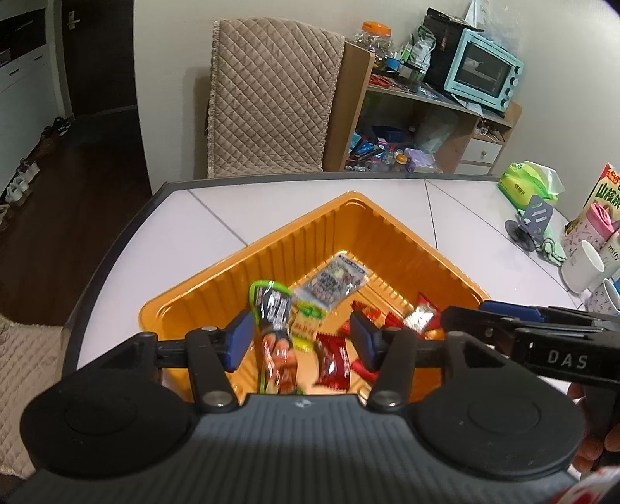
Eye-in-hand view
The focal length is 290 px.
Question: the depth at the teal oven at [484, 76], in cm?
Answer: Estimated at 93 cm.

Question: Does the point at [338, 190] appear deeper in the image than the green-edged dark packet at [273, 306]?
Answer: yes

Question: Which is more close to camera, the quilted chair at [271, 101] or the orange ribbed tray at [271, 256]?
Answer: Pretty sure it's the orange ribbed tray.

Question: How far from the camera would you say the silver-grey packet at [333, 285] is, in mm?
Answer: Close to 295 mm.

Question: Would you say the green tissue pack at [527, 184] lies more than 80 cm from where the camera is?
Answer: no

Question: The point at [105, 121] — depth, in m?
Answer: 1.94 m or so.

